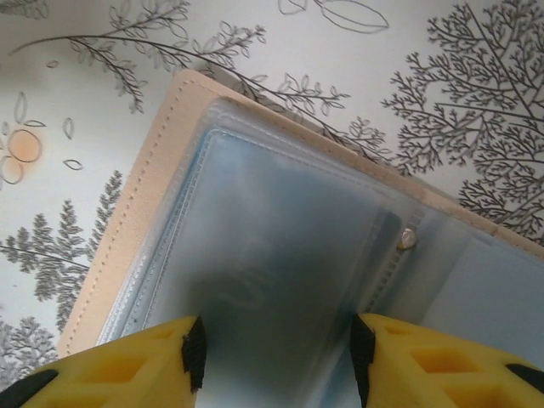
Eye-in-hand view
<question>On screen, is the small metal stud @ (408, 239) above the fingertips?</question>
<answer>Yes.</answer>
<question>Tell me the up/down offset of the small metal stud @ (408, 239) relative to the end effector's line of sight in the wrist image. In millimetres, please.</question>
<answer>Up by 25 mm.</answer>
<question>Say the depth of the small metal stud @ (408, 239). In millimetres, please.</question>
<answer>90 mm.</answer>
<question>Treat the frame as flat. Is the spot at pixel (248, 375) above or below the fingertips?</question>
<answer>Below.</answer>
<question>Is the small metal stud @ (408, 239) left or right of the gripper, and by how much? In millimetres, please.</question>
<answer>Right by 35 mm.</answer>
